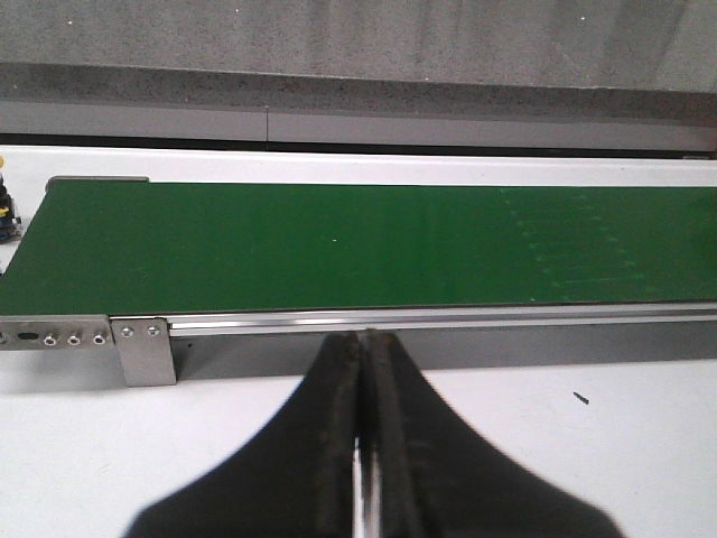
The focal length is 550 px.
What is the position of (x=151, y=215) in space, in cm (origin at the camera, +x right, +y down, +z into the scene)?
(-16.1, -2.2, 42.7)

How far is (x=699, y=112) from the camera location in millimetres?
671

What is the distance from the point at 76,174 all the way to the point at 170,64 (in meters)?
0.149

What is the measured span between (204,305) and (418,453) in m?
0.308

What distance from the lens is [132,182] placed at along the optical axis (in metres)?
0.456

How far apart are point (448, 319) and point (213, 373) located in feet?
0.575

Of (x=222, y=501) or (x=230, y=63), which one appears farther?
(x=230, y=63)

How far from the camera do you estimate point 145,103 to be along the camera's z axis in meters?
0.593

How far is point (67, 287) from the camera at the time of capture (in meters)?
0.361

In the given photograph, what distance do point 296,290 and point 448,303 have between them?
106 millimetres

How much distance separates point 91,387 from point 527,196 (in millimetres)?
381

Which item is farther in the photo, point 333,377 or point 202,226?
point 202,226

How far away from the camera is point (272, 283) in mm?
383

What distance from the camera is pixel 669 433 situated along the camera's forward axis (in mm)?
400

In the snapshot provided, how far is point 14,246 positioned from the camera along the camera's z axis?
1.591 ft

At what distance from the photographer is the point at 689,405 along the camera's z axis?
421mm

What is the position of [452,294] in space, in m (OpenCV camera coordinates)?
(0.066, 0.035, 0.389)

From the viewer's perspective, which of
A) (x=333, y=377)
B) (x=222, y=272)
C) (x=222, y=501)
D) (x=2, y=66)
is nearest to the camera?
(x=222, y=501)

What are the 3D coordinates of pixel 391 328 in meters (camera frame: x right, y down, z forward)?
(0.023, 0.059, 0.385)

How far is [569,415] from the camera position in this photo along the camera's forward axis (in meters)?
0.404

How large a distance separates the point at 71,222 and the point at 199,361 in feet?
0.461

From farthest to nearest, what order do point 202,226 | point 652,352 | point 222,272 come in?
point 652,352 > point 202,226 > point 222,272

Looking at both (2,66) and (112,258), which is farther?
(2,66)
